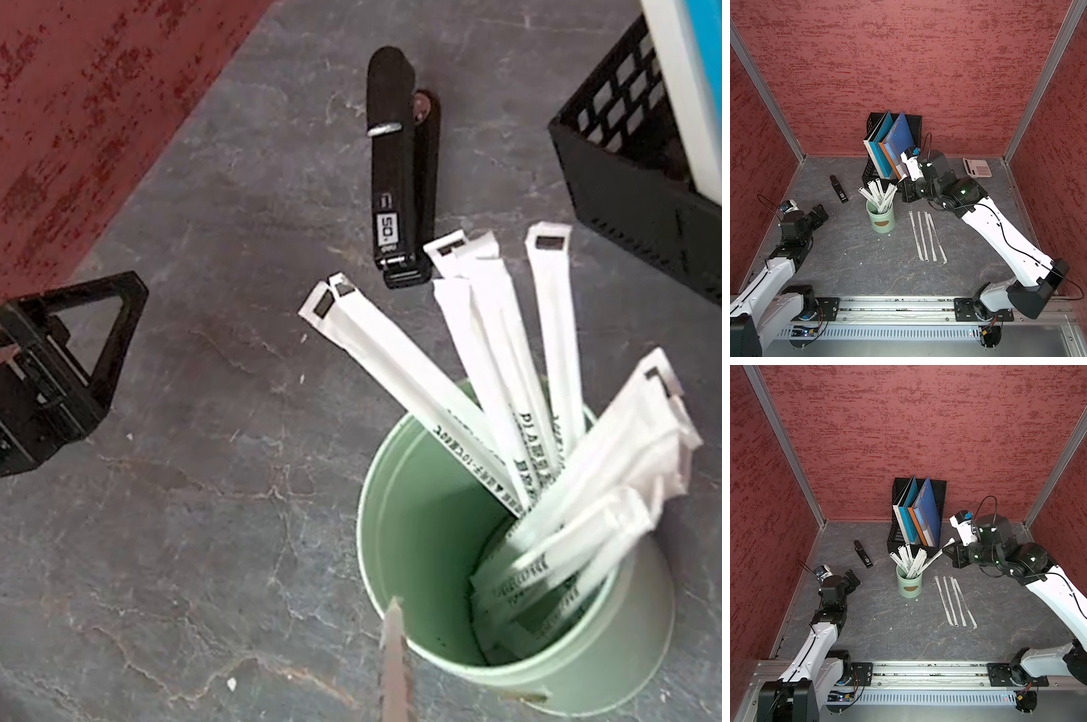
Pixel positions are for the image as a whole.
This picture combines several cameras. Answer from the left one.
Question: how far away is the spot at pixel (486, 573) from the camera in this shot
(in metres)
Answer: Approximately 0.373 metres.

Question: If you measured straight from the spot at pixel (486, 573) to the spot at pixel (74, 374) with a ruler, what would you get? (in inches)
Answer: Approximately 8.1 inches.

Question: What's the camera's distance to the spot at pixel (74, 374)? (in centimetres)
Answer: Approximately 38.6 centimetres.

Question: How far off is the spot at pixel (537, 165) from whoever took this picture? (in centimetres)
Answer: Approximately 54.5 centimetres.

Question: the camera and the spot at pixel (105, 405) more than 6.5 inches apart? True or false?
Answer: True.

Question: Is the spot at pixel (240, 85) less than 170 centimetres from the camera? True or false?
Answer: True.

